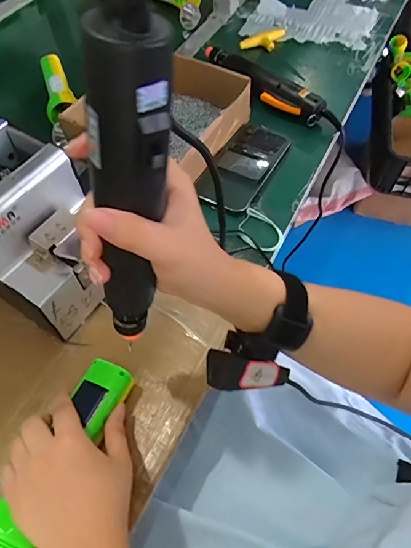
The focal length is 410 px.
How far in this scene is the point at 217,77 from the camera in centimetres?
59.4

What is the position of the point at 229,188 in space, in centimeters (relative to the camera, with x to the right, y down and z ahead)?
(3.1, -11.2, 53.3)

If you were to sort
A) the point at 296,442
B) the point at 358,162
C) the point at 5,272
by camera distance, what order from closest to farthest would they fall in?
the point at 5,272, the point at 296,442, the point at 358,162

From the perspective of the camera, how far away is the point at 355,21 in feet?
2.459

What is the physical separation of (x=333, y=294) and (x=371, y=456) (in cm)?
18.8

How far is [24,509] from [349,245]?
146.1cm

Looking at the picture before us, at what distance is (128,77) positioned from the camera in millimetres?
168

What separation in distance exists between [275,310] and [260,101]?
1.420 ft

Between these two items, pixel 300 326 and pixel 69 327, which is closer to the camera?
pixel 300 326

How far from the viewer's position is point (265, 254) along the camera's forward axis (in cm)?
48.8

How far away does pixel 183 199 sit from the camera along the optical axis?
248 millimetres

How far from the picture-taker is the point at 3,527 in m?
0.304

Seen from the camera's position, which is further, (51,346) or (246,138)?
(246,138)

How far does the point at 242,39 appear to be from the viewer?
0.761 m

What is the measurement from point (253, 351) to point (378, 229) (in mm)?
1323

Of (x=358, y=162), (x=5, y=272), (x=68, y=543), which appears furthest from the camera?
(x=358, y=162)

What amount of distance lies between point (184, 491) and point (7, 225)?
31.8 centimetres

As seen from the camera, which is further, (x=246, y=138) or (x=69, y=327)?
(x=246, y=138)

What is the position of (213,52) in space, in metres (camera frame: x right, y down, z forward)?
(0.013, -0.368, 0.678)

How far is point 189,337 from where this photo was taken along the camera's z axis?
433mm

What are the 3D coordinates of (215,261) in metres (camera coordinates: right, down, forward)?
(0.007, -0.008, 0.261)

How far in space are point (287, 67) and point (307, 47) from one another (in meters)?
0.086

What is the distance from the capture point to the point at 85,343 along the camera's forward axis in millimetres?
434
